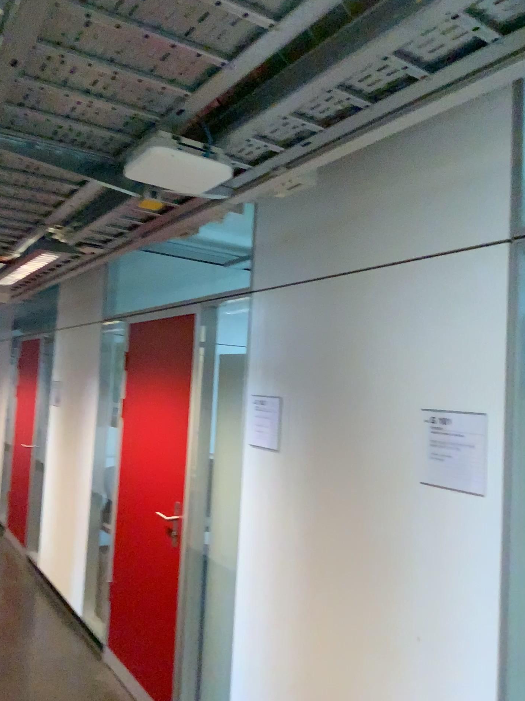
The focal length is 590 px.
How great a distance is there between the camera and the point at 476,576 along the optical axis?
152 centimetres

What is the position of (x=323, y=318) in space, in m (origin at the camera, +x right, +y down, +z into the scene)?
(0.22, -0.12, 2.13)

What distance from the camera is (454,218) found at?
5.45ft

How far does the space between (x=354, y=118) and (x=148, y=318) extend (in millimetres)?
2336

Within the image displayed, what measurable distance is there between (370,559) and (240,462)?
94 cm

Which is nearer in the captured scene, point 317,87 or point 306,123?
point 317,87

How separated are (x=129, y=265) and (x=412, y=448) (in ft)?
9.23

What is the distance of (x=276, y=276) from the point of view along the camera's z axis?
94.5 inches

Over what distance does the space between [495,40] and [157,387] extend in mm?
2631

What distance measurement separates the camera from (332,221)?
212cm

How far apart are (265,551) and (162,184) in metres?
1.48

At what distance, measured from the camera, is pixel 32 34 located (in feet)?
3.25

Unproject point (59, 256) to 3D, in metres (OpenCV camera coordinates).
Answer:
(-0.97, -0.45, 2.82)

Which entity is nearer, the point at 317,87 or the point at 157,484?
the point at 317,87

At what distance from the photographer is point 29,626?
405 cm

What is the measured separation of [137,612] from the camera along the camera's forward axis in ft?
10.8

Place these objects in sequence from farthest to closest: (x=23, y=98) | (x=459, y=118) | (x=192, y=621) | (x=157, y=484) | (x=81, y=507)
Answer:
(x=81, y=507), (x=157, y=484), (x=192, y=621), (x=459, y=118), (x=23, y=98)

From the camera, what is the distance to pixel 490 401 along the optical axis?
1521 millimetres

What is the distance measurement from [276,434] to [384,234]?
0.89m

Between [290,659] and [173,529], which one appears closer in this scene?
[290,659]

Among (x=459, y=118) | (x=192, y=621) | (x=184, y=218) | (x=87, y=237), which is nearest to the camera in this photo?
(x=459, y=118)

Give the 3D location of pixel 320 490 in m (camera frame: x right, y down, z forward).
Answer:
(0.20, 0.49, 2.06)

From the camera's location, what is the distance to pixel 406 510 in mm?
1729
